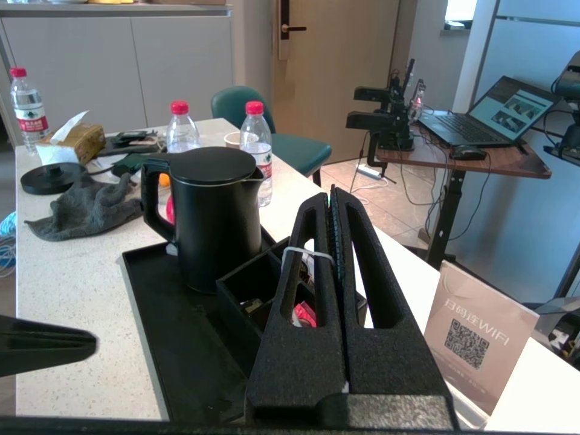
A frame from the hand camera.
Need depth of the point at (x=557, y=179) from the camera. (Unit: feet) 4.3
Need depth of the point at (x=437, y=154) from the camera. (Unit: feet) 3.9
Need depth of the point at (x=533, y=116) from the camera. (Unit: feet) 3.8
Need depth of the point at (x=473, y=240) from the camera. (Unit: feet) 5.5
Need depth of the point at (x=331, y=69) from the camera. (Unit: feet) 8.4
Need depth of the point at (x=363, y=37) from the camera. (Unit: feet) 8.4
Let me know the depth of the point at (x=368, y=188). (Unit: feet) 8.4
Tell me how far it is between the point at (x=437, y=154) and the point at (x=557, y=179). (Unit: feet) 1.7
